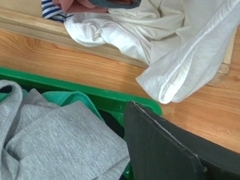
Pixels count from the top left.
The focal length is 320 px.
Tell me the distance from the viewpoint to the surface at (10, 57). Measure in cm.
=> about 50.6 centimeters
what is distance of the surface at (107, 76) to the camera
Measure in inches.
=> about 20.2 inches
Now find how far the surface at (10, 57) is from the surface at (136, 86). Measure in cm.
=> about 21.0 centimeters
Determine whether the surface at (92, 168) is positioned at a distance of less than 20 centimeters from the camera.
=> no
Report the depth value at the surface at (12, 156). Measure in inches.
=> about 13.7 inches
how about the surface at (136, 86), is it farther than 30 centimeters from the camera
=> yes
